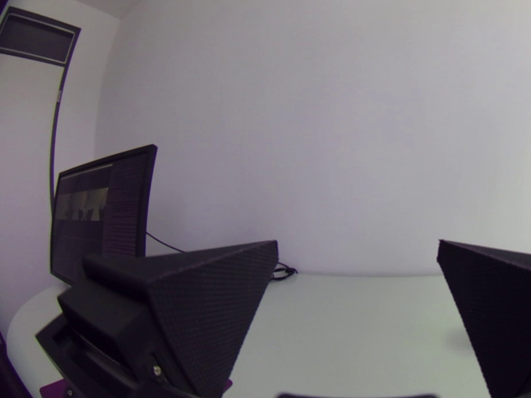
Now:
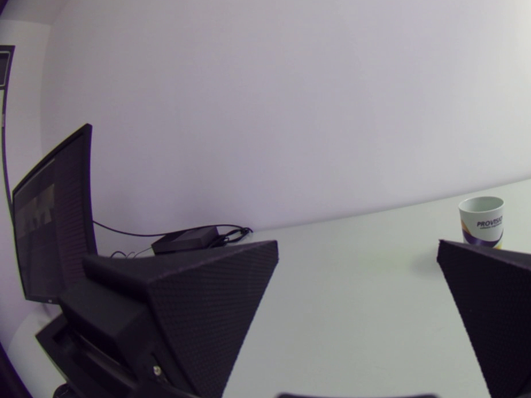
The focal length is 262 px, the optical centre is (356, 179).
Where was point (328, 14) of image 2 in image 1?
[399, 75]
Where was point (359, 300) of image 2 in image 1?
[392, 363]
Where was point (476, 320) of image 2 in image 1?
on the gripper
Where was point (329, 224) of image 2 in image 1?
[373, 281]
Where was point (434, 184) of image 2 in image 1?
hidden
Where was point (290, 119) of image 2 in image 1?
[352, 174]
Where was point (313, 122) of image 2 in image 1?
[373, 181]
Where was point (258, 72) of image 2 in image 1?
[325, 122]
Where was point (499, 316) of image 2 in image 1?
on the gripper
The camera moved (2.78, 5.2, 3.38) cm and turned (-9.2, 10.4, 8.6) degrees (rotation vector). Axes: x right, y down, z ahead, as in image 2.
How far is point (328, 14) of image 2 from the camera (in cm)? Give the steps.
Same point in image 1: (399, 75)
Lens distortion: too large to triangulate
Depth ~ 69.4 cm
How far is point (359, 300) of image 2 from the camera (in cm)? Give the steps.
Same point in image 1: (392, 363)
Lens distortion: too large to triangulate
Depth ~ 38.2 cm
